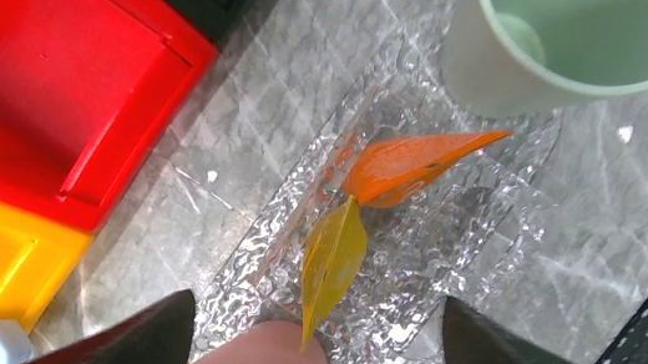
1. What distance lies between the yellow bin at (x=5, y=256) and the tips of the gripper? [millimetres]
196mm
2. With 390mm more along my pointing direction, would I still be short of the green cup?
no
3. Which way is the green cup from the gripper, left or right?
right
